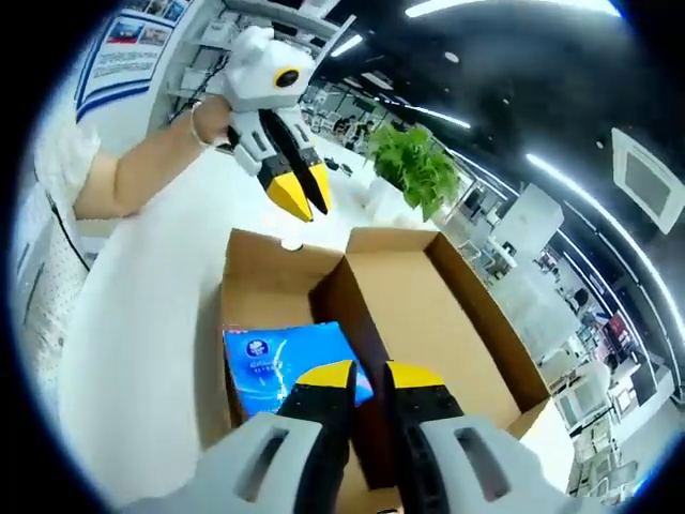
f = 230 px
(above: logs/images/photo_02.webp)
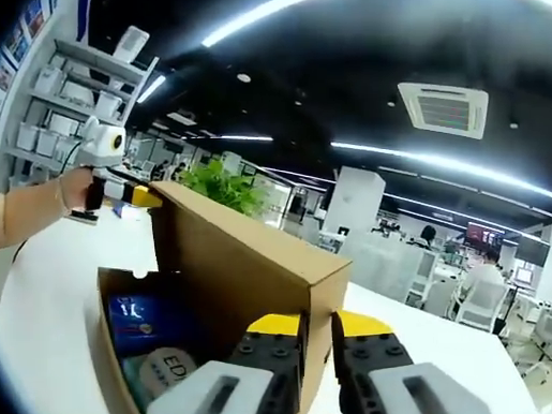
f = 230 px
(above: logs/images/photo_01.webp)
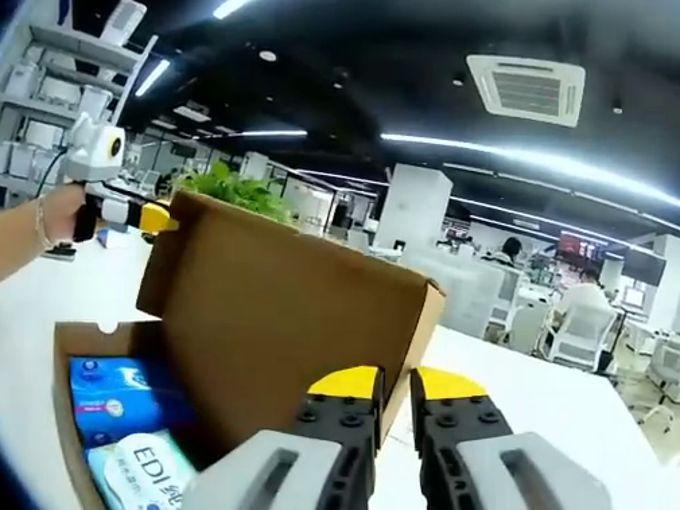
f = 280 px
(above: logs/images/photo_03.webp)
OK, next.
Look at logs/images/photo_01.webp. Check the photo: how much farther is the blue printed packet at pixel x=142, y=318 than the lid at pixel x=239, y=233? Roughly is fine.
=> 9 cm.
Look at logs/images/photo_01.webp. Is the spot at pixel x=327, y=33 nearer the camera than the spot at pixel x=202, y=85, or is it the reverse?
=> The spot at pixel x=327, y=33, it seems.
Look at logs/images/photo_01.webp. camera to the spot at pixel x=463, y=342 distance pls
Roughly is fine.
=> I'd say 43 cm.
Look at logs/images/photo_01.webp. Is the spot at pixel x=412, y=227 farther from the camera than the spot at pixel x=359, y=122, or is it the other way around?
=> My answer is the spot at pixel x=412, y=227.
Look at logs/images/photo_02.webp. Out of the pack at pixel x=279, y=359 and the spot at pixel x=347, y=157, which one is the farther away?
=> Probably the spot at pixel x=347, y=157.
